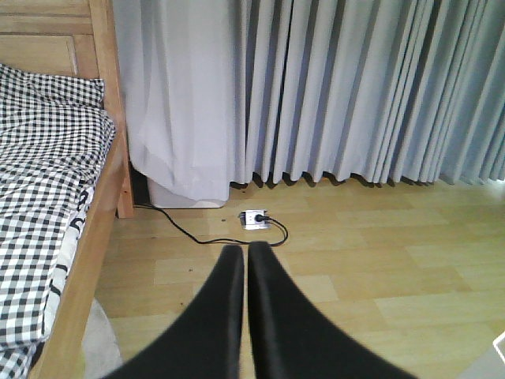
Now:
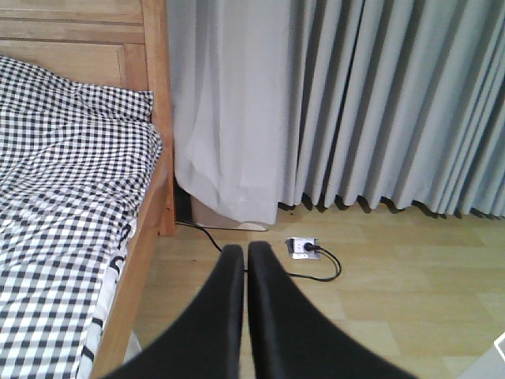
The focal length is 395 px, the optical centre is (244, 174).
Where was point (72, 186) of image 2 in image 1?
[31, 162]
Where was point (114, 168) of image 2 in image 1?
[70, 147]
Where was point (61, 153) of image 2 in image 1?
[17, 137]
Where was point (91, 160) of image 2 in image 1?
[47, 141]
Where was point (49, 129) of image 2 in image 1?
[4, 116]
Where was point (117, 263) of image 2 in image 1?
[78, 223]
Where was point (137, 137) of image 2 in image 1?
[90, 120]
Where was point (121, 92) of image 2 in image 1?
[72, 81]
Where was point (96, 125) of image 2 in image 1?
[50, 111]
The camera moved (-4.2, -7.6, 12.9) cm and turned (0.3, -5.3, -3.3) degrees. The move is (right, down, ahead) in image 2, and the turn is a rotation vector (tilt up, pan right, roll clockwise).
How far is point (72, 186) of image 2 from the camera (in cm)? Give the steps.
Same point in image 1: (31, 162)
Lens distortion: small
With the camera's turn undone = (31, 162) rotated by (-0.3, 5.3, 3.3) degrees = (77, 154)
Disparity in y = 154 - 186 = -32 px
Pixels from centre = 154 - 174 = -20 px
Depth = (focal length * move down - pixels from centre * move ahead) / disparity = (395 * (-7.6) - (-20) * 12.9) / (-32) = (-3002 - (-258)) / (-32) = -2744 / (-32) = 85.8 cm
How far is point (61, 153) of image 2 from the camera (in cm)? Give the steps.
Same point in image 1: (17, 137)
Lens distortion: small
With the camera's turn undone = (17, 137) rotated by (-0.3, 5.3, 3.3) degrees = (66, 129)
Disparity in y = 129 - 153 = -24 px
Pixels from centre = 129 - 174 = -45 px
Depth = (focal length * move down - pixels from centre * move ahead) / disparity = (395 * (-7.6) - (-45) * 12.9) / (-24) = (-3002 - (-580.5)) / (-24) = -2421.5 / (-24) = 100.9 cm
